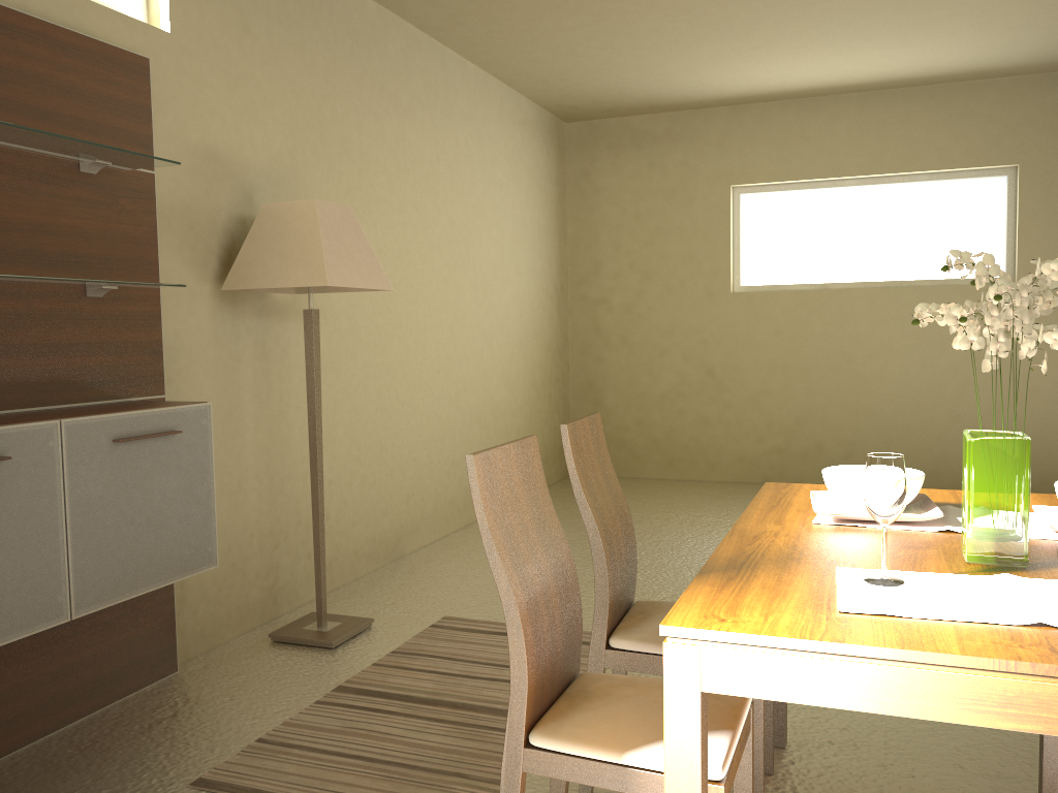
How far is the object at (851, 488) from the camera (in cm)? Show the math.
Edges: (824, 483), (923, 483)
Real size ≈ 24.0 cm
Size in pixels = 923 - 824 = 99 px
Focal length ≈ 920 px
Depth = focal length * real size / size in pixels = 920 * 24.0 / 99 = 223.0 cm
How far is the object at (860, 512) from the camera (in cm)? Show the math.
Edges: (812, 507), (943, 512)
Real size ≈ 31.9 cm
Size in pixels = sqrt((943 - 812)^2 + (512 - 507)^2) = 131 px
Depth = focal length * real size / size in pixels = 920 * 31.9 / 131 = 224.0 cm
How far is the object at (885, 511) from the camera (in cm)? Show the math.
Edges: (884, 452), (884, 587)
Real size ≈ 24.3 cm
Size in pixels = 587 - 452 = 135 px
Depth = focal length * real size / size in pixels = 920 * 24.3 / 135 = 165.6 cm
